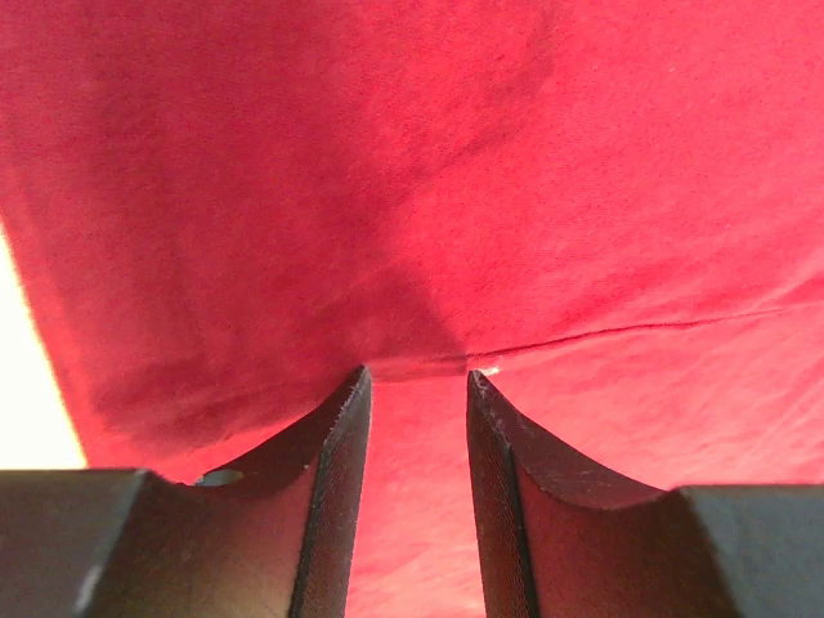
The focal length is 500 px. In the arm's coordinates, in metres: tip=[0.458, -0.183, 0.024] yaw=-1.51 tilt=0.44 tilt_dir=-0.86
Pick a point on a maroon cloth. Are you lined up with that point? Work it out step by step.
Maroon cloth: at (264, 198)
Where the gripper would land: (407, 364)
Error right in the picture ~ -0.034 m
Error up in the picture ~ 0.058 m
Picture right, in the arm's axes = (cos(yaw), sin(yaw)) = (cos(-1.51), sin(-1.51)) = (0.061, -0.998)
Picture up, in the arm's axes = (-sin(yaw), cos(yaw)) = (0.998, 0.061)
Move = error right * picture right + error up * picture up = -0.034 * (0.061, -0.998) + 0.058 * (0.998, 0.061) = (0.056, 0.037) m
New position = tip + move = (0.458, -0.183) + (0.056, 0.037) = (0.514, -0.146) m
Length of the move = sqrt(0.056**2 + 0.037**2) = 0.067 m
Lined up (within 0.02 m)? 0.067 >= 0.02, so no
